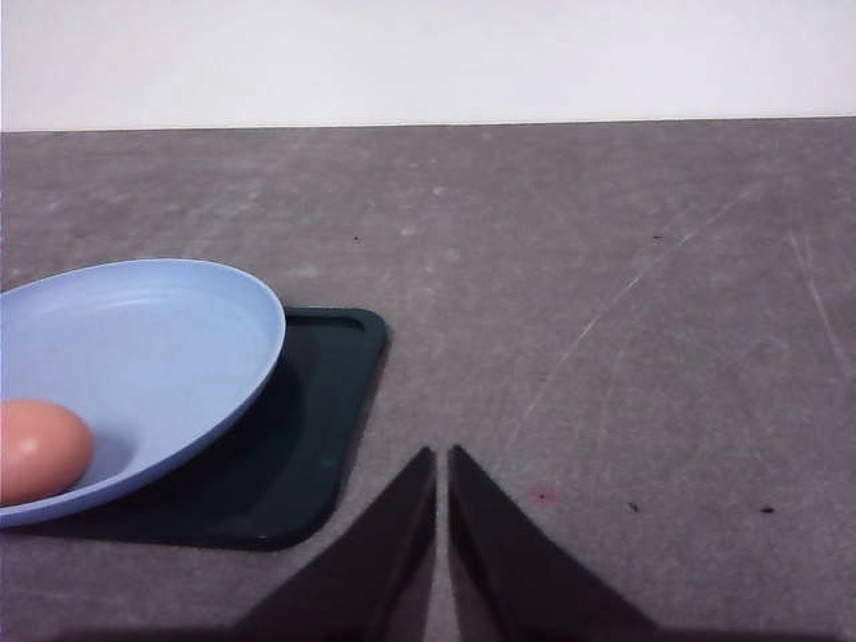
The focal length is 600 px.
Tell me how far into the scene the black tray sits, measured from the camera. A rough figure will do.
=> 27 centimeters
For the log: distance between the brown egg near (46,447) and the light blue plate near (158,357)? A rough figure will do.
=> 10 centimeters
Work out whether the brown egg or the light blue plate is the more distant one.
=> the light blue plate
